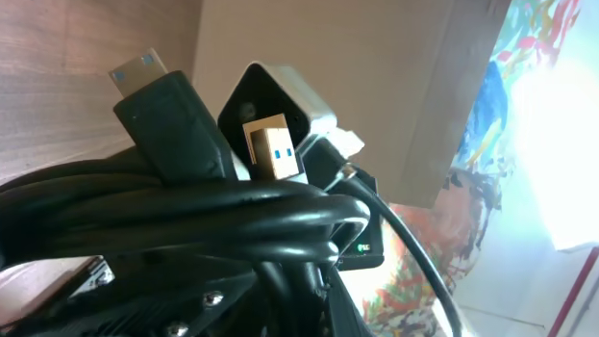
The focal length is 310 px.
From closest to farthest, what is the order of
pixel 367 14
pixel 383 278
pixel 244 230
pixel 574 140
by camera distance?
pixel 244 230, pixel 367 14, pixel 574 140, pixel 383 278

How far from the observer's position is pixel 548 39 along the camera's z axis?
2.216 m

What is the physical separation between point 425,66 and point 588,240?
1.424m

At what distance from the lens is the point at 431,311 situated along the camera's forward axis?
281.7 centimetres

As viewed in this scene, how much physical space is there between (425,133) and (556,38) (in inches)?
84.65

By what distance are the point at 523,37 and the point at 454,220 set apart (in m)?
1.466

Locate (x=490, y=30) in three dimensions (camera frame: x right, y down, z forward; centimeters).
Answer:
(50.3, -36.3, 81.0)

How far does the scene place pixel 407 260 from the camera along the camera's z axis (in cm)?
269.7

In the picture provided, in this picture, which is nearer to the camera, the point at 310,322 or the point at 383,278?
the point at 310,322

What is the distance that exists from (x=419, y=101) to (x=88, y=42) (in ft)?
2.521

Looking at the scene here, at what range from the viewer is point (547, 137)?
92.67 inches

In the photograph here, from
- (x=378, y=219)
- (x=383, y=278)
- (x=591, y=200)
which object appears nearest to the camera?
(x=378, y=219)

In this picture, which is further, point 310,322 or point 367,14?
point 367,14

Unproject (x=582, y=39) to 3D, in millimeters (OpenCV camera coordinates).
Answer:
(2020, -918, 2207)

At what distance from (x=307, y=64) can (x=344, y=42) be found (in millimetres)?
116

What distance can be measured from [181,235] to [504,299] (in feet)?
11.297

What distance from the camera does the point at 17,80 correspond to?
0.344 metres

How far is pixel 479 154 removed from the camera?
2.442m

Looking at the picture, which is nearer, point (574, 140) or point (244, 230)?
point (244, 230)

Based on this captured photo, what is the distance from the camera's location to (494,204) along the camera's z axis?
2542mm

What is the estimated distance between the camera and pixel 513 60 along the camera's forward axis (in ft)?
7.403

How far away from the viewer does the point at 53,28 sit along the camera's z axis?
0.374 metres

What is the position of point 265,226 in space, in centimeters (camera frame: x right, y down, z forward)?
(-0.8, 1.4, 7.5)
